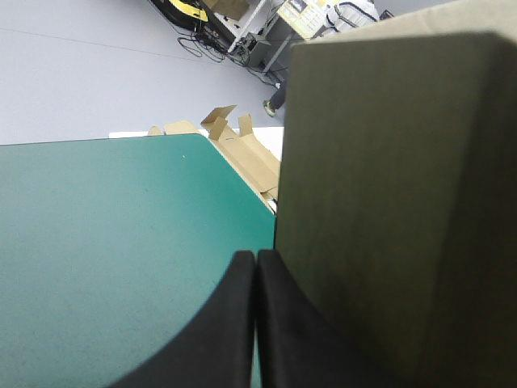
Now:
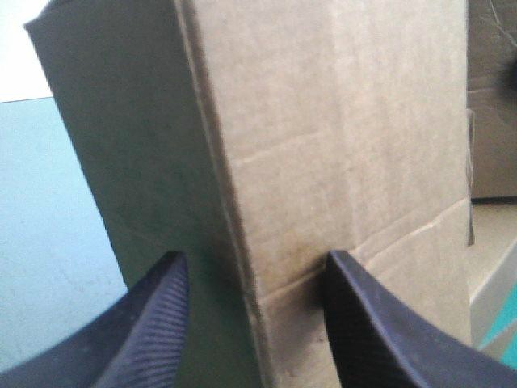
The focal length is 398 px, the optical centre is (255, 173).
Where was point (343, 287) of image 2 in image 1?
on the gripper
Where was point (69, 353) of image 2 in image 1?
on the gripper
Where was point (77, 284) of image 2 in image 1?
out of view
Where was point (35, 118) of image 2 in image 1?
out of view
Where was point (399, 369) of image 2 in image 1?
on the gripper
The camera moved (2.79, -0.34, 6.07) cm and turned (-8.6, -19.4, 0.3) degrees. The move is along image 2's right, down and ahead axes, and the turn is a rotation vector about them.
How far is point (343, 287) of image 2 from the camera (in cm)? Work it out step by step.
Match in image 1: it moves with the camera, so can't triangulate
Depth ≈ 9.7 cm
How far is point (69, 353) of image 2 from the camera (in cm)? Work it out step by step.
Match in image 1: it moves with the camera, so can't triangulate
Depth ≈ 6.8 cm
